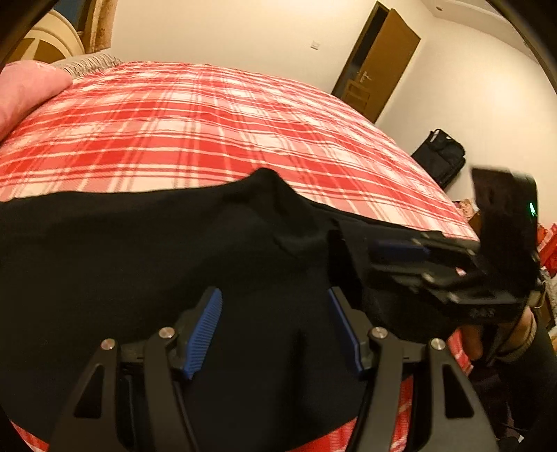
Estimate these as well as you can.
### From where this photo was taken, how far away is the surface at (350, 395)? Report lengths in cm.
The camera is 10.6 cm from the surface at (350, 395).

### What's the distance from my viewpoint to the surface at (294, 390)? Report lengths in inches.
Somewhere near 4.0 in.

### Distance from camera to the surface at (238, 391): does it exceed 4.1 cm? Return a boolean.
True

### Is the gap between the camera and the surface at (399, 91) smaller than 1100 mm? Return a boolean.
False

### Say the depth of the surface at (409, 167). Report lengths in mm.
Maybe 625 mm.

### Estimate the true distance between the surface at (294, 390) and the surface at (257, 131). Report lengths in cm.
The distance is about 38.3 cm.

